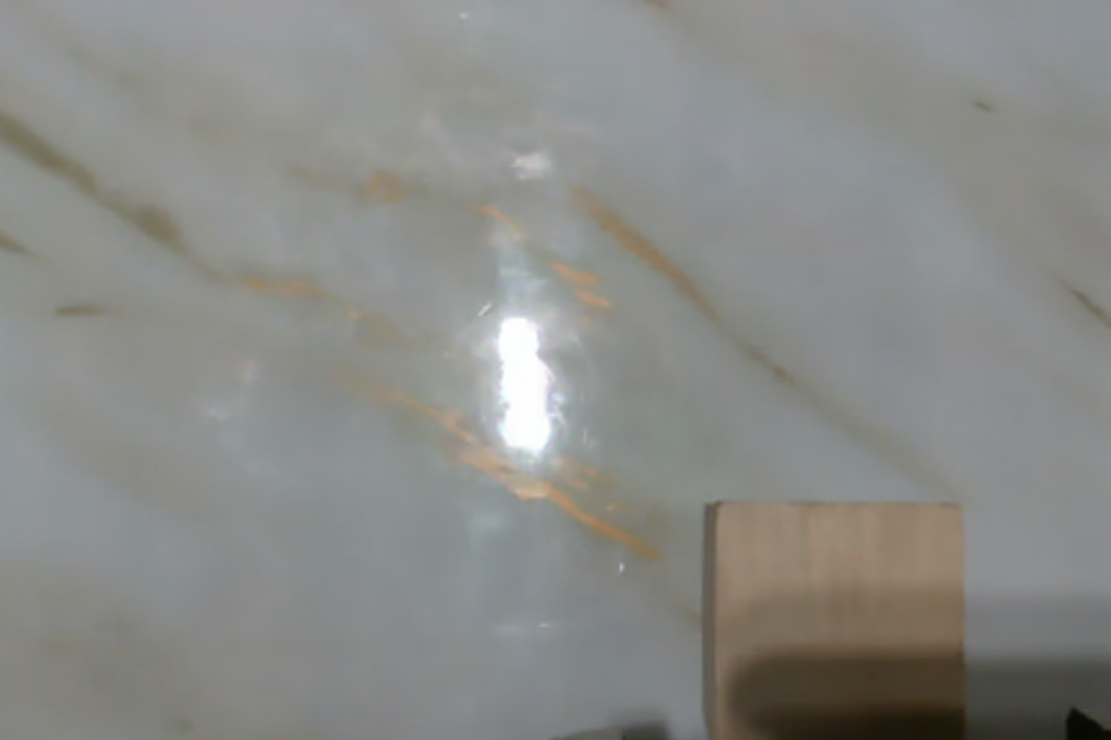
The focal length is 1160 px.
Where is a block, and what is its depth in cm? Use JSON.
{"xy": [834, 576], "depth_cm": 22.8}
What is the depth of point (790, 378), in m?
0.279
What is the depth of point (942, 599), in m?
0.229
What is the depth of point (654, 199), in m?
0.280
